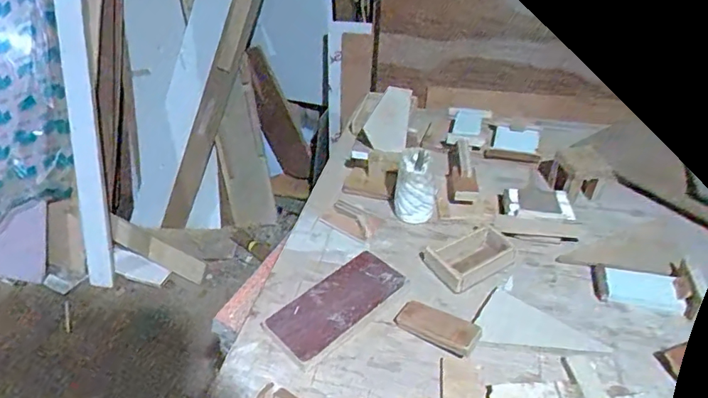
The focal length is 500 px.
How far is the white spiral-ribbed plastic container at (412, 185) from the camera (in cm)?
82.7
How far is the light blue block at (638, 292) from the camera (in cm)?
69.9
